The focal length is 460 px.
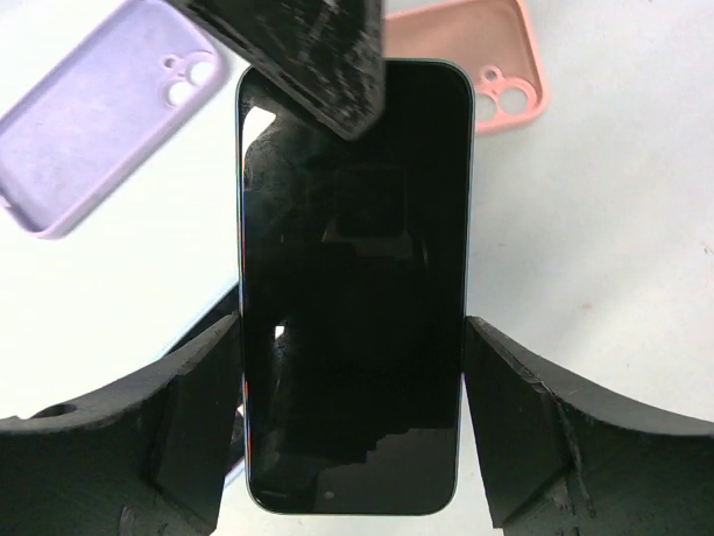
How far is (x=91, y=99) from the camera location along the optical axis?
0.27 m

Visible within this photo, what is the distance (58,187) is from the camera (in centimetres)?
26.8

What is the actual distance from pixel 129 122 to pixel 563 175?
248 mm

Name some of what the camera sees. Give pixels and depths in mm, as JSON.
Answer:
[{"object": "black-screened phone", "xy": [353, 283], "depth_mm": 139}]

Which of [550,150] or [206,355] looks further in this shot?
[550,150]

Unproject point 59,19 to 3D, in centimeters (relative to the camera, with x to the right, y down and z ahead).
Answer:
(-18.2, -15.2, 27.8)

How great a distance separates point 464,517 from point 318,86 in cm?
22.2

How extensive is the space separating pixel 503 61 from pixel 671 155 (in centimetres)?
10.2

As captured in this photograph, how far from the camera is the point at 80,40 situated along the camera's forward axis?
0.28 meters

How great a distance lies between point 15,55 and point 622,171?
0.36 m

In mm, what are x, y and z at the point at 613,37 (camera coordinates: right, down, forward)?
(140, -125, 247)

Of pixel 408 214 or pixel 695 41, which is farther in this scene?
pixel 695 41

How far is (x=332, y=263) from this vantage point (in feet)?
0.45

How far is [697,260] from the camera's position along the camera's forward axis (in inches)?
9.16

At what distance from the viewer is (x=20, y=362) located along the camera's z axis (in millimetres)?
261

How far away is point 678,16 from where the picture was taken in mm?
245

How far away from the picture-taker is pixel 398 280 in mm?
139

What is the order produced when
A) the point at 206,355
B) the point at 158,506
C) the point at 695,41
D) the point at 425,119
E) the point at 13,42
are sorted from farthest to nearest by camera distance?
the point at 13,42 > the point at 695,41 > the point at 425,119 > the point at 206,355 > the point at 158,506
